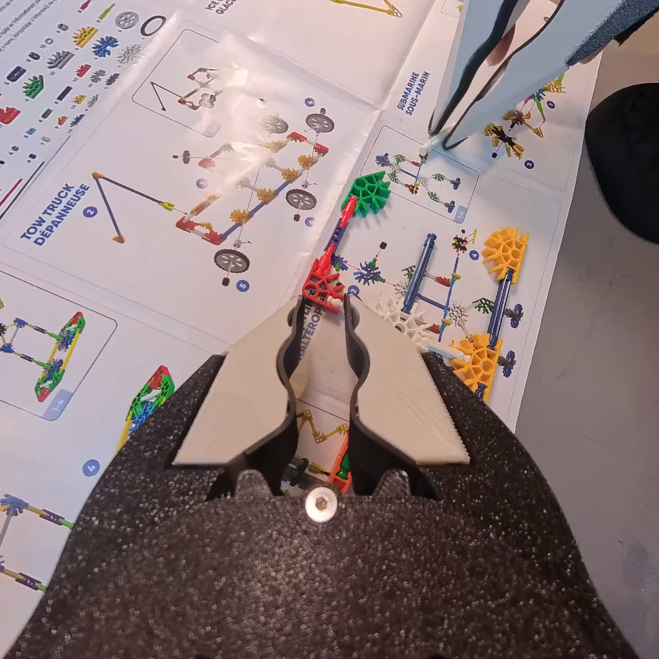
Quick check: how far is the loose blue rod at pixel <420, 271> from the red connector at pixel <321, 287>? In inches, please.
2.4 in
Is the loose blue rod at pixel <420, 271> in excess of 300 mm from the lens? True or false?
false
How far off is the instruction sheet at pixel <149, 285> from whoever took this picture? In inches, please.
5.7 in
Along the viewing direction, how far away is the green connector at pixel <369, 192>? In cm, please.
16.9 cm
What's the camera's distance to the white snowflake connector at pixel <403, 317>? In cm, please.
15.5 cm
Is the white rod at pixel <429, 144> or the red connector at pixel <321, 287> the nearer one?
the red connector
